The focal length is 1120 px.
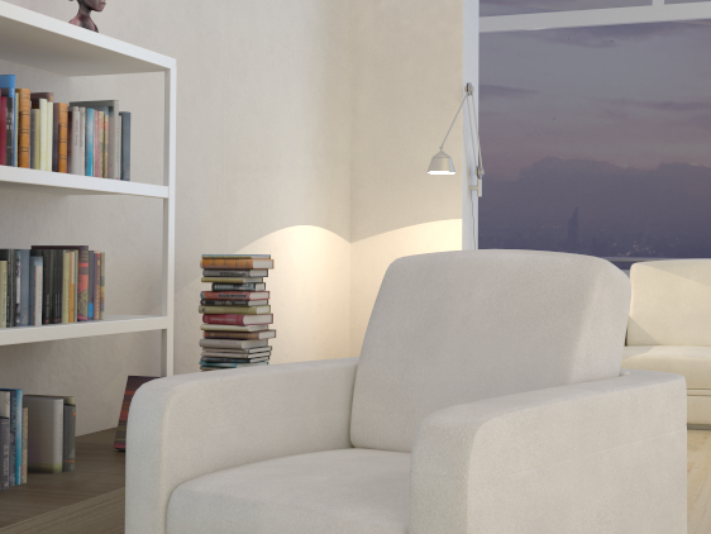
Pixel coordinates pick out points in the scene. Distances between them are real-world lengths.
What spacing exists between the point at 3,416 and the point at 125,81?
172 cm

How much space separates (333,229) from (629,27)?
29.3 feet

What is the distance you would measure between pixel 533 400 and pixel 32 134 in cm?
202

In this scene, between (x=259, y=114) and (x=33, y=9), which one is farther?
(x=259, y=114)

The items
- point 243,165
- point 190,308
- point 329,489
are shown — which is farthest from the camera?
point 243,165

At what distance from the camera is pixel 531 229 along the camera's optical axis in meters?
13.8

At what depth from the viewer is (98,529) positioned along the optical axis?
323cm

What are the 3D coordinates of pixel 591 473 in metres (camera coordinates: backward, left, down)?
(-2.13, -0.45, 0.39)

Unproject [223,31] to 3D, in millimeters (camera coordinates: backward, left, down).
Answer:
(-5339, 628, -1123)

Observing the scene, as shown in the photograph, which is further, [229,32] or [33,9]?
[229,32]

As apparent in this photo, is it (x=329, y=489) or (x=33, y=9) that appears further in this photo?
(x=33, y=9)

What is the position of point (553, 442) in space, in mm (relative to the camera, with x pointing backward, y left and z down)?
(-2030, -359, 317)

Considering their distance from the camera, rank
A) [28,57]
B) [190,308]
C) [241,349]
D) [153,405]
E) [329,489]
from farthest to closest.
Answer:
[190,308]
[241,349]
[28,57]
[153,405]
[329,489]

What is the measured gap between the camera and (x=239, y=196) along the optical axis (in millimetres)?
5511

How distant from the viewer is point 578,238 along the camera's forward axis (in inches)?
552

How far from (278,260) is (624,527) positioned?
3.85 metres

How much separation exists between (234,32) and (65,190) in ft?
5.87

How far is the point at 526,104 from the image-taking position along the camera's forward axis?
542 inches

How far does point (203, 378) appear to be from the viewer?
2458 mm

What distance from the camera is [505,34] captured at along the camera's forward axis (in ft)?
44.9

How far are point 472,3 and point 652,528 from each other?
4938mm

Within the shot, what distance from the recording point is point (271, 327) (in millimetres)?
5855

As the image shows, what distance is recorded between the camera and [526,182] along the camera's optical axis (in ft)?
45.2
